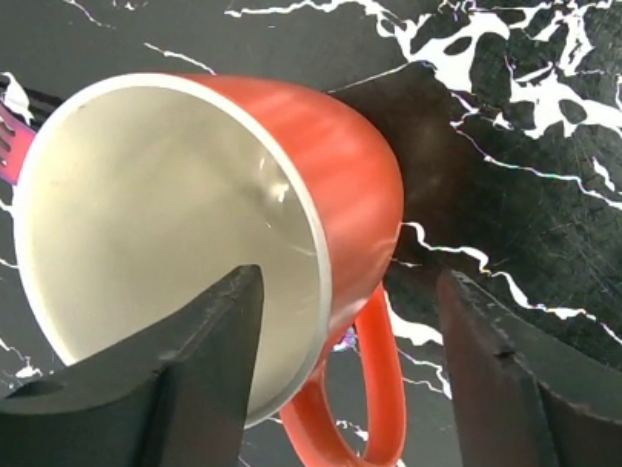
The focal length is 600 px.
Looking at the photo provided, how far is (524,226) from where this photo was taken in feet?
0.656

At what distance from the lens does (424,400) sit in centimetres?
23.1

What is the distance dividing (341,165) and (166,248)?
0.066 m

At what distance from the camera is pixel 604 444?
0.166 feet

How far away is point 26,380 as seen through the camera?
31.5cm

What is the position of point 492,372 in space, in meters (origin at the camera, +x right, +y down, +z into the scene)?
(0.028, 0.021, 0.090)

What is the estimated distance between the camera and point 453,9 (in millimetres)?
192

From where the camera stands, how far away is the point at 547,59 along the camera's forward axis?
185mm

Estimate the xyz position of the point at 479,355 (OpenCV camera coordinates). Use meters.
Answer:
(0.028, 0.020, 0.098)

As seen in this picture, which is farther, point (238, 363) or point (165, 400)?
point (238, 363)

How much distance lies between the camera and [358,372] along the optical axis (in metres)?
0.240

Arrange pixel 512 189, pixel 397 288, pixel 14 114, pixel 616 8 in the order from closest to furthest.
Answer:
1. pixel 616 8
2. pixel 512 189
3. pixel 397 288
4. pixel 14 114

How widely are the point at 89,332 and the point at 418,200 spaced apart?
0.116 m

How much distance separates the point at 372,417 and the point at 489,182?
0.087 meters

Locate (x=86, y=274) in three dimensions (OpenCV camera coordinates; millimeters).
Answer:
(-57, 10, 158)

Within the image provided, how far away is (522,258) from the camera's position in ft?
0.666

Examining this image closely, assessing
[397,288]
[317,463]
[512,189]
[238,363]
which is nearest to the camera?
[238,363]

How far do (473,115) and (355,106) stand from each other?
42 millimetres

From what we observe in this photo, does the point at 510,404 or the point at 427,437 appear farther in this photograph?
the point at 427,437

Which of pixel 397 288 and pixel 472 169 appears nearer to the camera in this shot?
pixel 472 169

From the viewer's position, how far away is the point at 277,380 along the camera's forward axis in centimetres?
14.2

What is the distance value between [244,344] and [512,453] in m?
0.060
